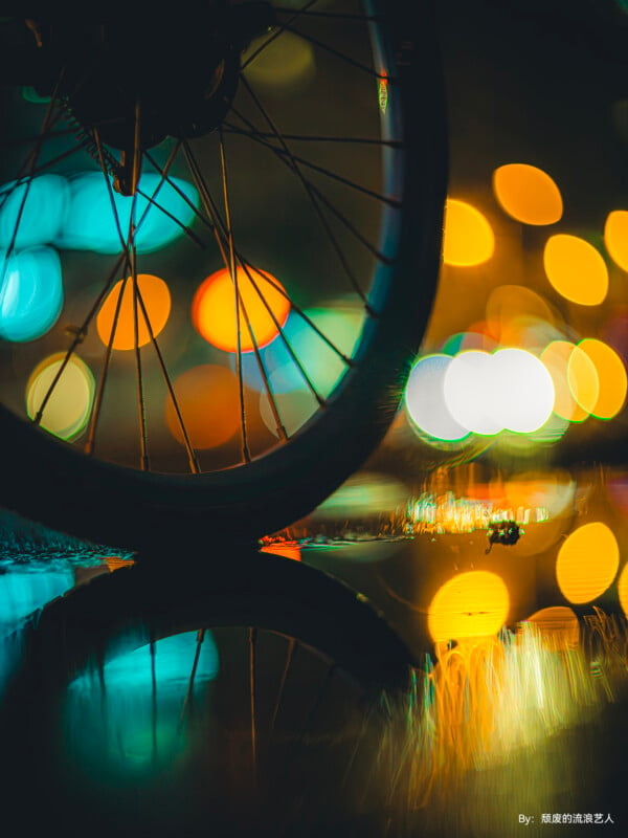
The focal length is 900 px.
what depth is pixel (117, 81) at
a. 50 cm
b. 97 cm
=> a. 50 cm
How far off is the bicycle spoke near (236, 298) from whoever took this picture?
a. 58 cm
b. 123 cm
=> a. 58 cm
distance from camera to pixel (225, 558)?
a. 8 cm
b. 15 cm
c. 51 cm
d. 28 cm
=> c. 51 cm
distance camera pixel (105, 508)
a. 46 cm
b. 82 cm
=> a. 46 cm
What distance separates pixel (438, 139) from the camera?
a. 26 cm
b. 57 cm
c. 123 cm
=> b. 57 cm
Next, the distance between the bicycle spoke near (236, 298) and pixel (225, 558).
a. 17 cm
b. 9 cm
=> a. 17 cm
